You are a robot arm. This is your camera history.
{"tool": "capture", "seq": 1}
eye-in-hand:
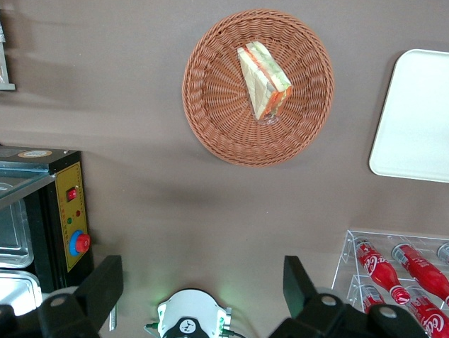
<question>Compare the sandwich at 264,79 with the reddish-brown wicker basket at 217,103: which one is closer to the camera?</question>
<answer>The sandwich</answer>
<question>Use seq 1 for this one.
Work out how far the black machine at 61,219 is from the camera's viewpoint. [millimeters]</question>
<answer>Around 565 millimeters</answer>
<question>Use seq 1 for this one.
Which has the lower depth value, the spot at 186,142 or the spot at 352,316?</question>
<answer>The spot at 352,316</answer>
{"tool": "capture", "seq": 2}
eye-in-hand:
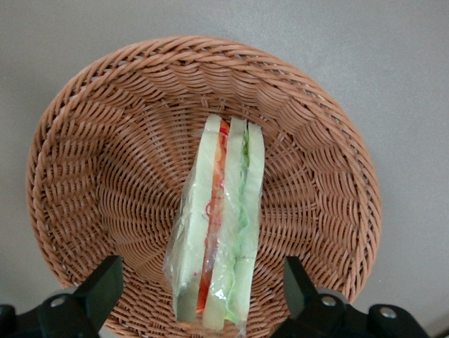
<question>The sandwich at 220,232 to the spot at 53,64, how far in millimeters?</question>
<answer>Around 226 millimeters</answer>
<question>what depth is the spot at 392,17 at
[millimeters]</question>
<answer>Around 209 millimeters</answer>
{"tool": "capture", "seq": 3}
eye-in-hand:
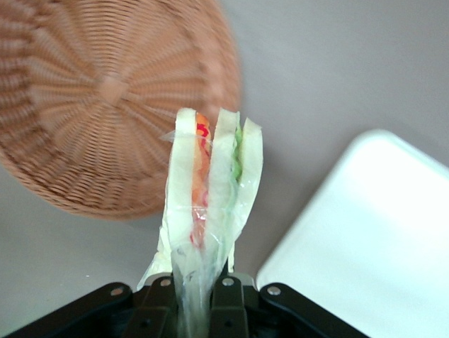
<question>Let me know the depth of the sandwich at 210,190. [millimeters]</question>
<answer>Around 134 millimeters</answer>
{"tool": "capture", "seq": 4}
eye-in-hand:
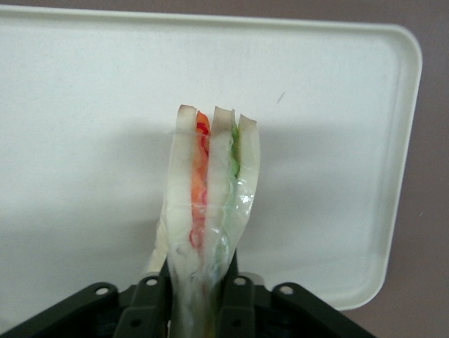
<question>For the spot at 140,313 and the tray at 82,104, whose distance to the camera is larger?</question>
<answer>The tray at 82,104</answer>
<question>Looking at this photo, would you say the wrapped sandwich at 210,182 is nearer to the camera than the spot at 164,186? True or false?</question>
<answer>True</answer>
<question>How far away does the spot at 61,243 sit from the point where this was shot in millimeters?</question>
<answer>Around 227 millimeters</answer>
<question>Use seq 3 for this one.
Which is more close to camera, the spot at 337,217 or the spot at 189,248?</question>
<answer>The spot at 189,248</answer>
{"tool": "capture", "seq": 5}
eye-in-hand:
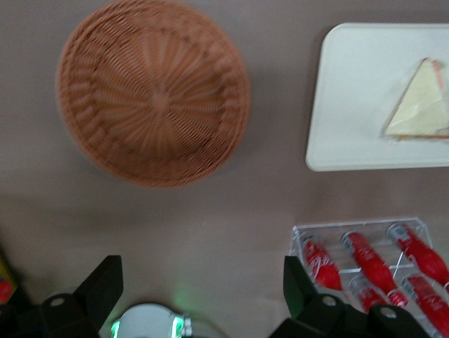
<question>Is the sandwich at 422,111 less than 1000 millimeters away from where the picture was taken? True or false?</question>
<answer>True</answer>
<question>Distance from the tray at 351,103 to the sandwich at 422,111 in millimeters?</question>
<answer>Around 150 millimeters</answer>
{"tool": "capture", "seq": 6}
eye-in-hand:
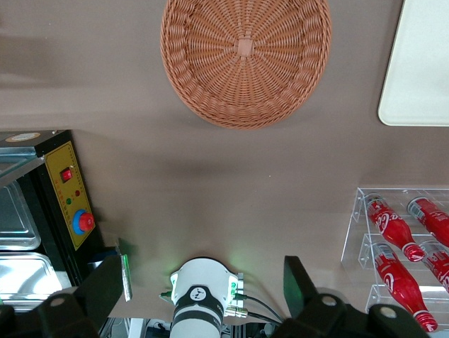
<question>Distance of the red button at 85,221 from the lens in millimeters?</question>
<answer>Around 625 millimeters</answer>
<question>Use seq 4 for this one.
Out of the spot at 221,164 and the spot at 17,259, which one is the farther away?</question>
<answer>The spot at 17,259</answer>
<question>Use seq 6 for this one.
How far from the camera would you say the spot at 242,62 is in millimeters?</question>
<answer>Around 522 millimeters</answer>
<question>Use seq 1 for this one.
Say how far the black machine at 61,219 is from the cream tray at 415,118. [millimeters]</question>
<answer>Around 779 millimeters</answer>
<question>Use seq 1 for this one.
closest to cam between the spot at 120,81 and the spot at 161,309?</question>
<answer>The spot at 120,81</answer>
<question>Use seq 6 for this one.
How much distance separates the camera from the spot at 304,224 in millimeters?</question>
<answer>Around 683 millimeters</answer>
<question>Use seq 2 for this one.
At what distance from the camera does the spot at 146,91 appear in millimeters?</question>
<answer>Around 226 millimeters</answer>
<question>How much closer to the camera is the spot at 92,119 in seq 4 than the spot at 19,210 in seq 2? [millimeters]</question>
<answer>107 millimeters</answer>
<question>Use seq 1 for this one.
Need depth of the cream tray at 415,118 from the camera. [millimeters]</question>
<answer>Around 588 millimeters</answer>
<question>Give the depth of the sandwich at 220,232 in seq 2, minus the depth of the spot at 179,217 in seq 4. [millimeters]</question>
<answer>48 millimeters</answer>
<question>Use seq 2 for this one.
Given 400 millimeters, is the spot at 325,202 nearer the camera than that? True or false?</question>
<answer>True</answer>
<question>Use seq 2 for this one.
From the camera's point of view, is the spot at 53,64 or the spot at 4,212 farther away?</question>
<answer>The spot at 4,212</answer>
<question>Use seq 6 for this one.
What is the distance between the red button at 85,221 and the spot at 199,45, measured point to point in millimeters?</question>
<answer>Around 457 millimeters</answer>
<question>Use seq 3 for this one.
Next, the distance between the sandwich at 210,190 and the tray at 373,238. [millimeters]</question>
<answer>Around 304 millimeters</answer>
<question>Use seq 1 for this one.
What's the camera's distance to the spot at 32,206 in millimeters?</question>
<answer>Around 529 millimeters</answer>
